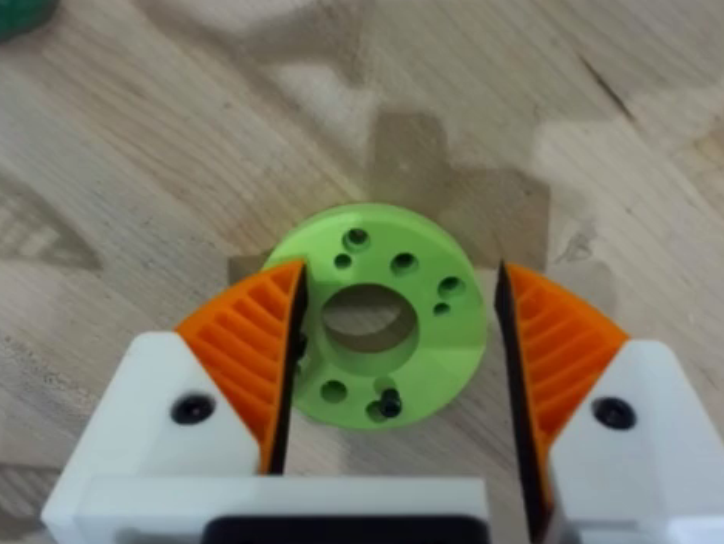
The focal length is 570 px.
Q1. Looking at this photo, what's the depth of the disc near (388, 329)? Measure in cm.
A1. 22.8 cm

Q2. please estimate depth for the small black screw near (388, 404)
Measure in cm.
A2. 21.5 cm

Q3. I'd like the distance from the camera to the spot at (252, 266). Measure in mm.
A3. 222 mm

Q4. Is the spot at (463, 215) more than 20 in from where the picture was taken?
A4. no

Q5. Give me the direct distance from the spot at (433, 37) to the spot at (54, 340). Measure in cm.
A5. 18.8 cm

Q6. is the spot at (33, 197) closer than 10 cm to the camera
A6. no

